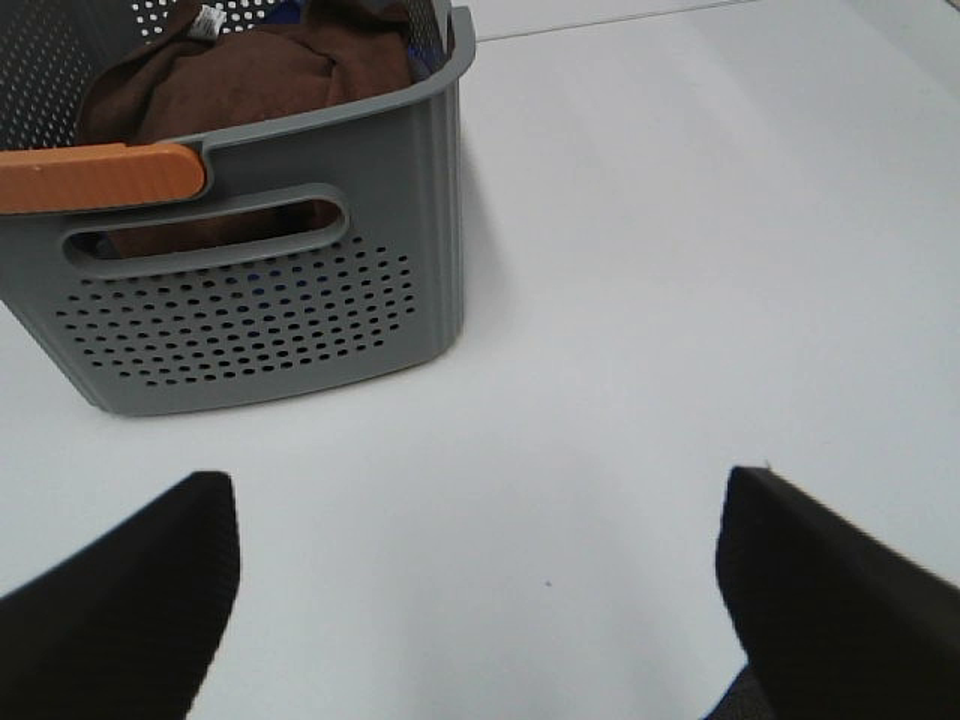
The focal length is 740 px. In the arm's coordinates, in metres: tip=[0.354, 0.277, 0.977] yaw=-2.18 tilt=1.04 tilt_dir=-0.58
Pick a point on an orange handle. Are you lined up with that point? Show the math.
Orange handle: at (96, 176)
Where the gripper would land if it went straight down: below the image
Offset right in the image ≈ -0.143 m
Offset up in the image ≈ 0.170 m
Image right, in the arm's axes = (cos(yaw), sin(yaw)) = (cos(-2.18), sin(-2.18)) = (-0.572, -0.820)
Image up, in the arm's axes = (-sin(yaw), cos(yaw)) = (0.820, -0.572)
Move = offset right × image right + offset up × image up = -0.143 × (-0.572, -0.820) + 0.170 × (0.820, -0.572) = (0.221, 0.020) m
Target = tip + move = (0.354, 0.277) + (0.221, 0.020) = (0.575, 0.297) m
Distance to move = √(0.221² + 0.020²) = 0.222 m
Lined up (within 0.02 m)? 0.222 ≥ 0.02, so no
